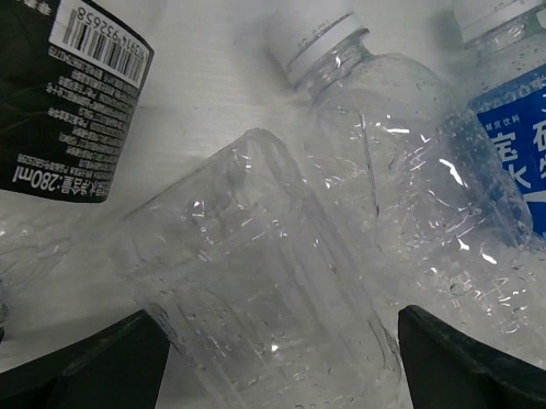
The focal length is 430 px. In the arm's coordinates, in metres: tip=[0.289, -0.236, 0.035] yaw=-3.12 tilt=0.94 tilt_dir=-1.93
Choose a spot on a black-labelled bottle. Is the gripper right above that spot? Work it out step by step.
Black-labelled bottle: pixel (46, 87)
Where the gripper would land: (278, 312)
Error right in the image: about -0.068 m
Error up in the image: about 0.056 m
Image right, in the arm's axes = (cos(yaw), sin(yaw)) = (cos(-3.12), sin(-3.12)) = (-1.000, -0.022)
Image up, in the arm's axes = (-sin(yaw), cos(yaw)) = (0.022, -1.000)
Move = error right * image right + error up * image up = -0.068 * (-1.000, -0.022) + 0.056 * (0.022, -1.000) = (0.069, -0.055) m
New position = tip + move = (0.289, -0.236) + (0.069, -0.055) = (0.358, -0.291) m
Length of the move = sqrt(0.069^2 + (-0.055)^2) = 0.088 m
Lined up (within 0.02 m)? 0.088 >= 0.02, so no
